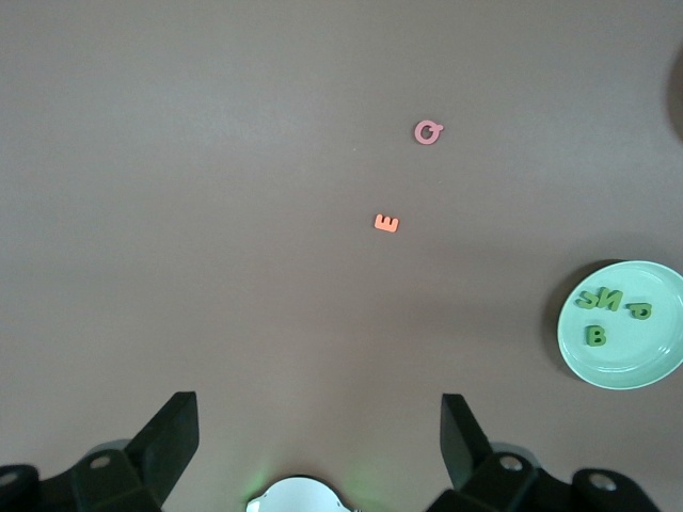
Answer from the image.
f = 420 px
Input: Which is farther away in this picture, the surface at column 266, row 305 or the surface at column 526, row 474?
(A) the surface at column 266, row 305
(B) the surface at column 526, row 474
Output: (A) the surface at column 266, row 305
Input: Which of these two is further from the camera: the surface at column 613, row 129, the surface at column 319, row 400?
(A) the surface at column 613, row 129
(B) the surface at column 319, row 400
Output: (B) the surface at column 319, row 400
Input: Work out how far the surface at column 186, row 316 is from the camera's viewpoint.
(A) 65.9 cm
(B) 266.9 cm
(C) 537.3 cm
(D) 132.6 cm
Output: (A) 65.9 cm
